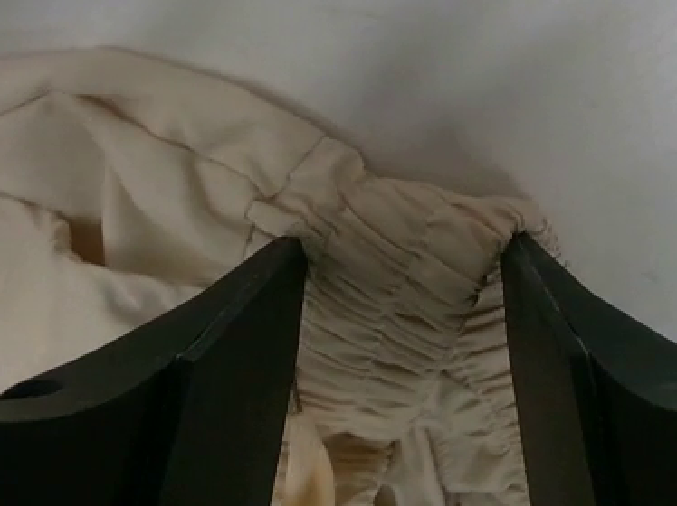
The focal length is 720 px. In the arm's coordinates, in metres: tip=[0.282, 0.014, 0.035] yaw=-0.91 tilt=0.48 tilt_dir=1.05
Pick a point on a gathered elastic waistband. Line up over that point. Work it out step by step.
Gathered elastic waistband: pixel (397, 315)
Spot straight below the gripper: (402, 247)
Offset right in the image ≈ -0.001 m
Offset up in the image ≈ -0.017 m
Image right, in the arm's axes = (cos(yaw), sin(yaw)) = (cos(-0.91), sin(-0.91)) = (0.614, -0.790)
Image up, in the arm's axes = (-sin(yaw), cos(yaw)) = (0.790, 0.614)
Move = offset right × image right + offset up × image up = -0.001 × (0.614, -0.790) + (-0.017) × (0.790, 0.614) = (-0.014, -0.010) m
New position = tip + move = (0.282, 0.014) + (-0.014, -0.010) = (0.268, 0.004) m
Length of the move = √((-0.014)² + (-0.010)²) = 0.017 m
Already lined up (within 0.02 m)? 0.017 < 0.02, so yes
